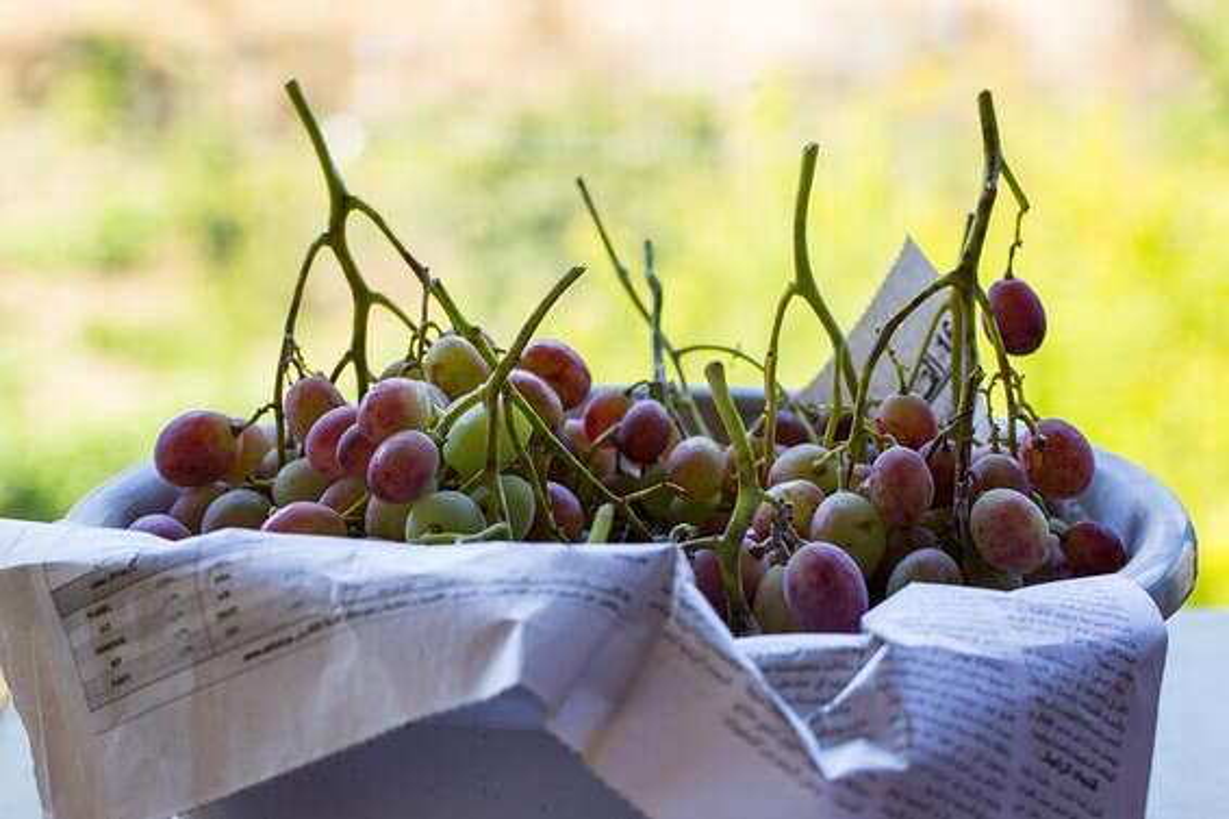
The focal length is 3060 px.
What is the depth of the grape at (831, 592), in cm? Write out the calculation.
Opposite edges: (825, 541), (825, 632)
Real span ≈ 2.6 cm
Span in pixels = 632 - 541 = 91 px
Distance = focal length * real span / span in pixels = 3060 * 2.6 / 91 = 87.4 cm
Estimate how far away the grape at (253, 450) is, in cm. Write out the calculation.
Opposite edges: (256, 423), (239, 484)
Real span ≈ 2.1 cm
Span in pixels = sqrt((256 - 239)^2 + (484 - 423)^2) = 63 px
Distance = focal length * real span / span in pixels = 3060 * 2.1 / 63 = 102.0 cm
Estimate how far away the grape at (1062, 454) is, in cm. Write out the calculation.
Opposite edges: (1053, 417), (1053, 501)
Real span ≈ 2.6 cm
Span in pixels = 501 - 417 = 84 px
Distance = focal length * real span / span in pixels = 3060 * 2.6 / 84 = 94.7 cm
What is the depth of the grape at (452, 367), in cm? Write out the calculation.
Opposite edges: (432, 341), (480, 385)
Real span ≈ 2.0 cm
Span in pixels = sqrt((480 - 432)^2 + (385 - 341)^2) = 65 px
Distance = focal length * real span / span in pixels = 3060 * 2.0 / 65 = 94.2 cm
